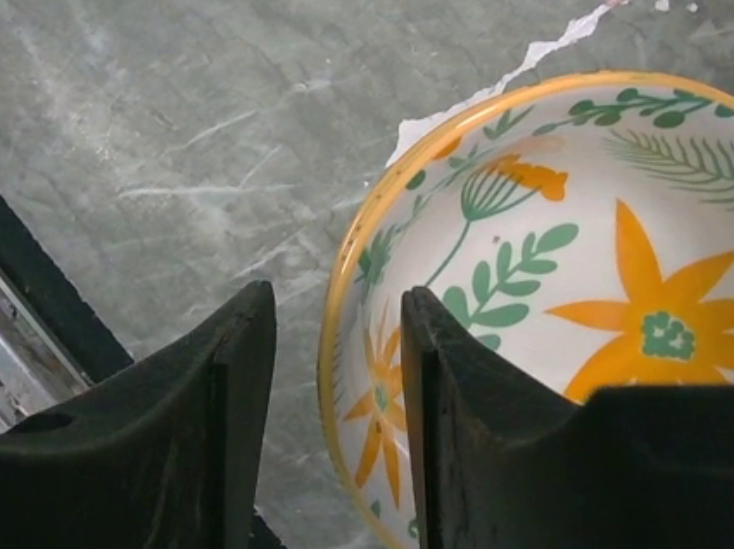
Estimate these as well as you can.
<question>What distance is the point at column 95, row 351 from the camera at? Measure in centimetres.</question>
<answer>It's roughly 22.3 centimetres from the lens.</answer>
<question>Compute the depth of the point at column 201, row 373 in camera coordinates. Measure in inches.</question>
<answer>Somewhere near 3.7 inches.</answer>
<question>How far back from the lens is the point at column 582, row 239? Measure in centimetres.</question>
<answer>Close to 18.4 centimetres.</answer>
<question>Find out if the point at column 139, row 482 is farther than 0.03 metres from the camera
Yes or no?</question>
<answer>yes</answer>
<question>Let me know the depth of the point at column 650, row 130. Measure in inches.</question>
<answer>5.9 inches from the camera.</answer>
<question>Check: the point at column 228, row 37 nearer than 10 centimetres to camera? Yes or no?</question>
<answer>no</answer>
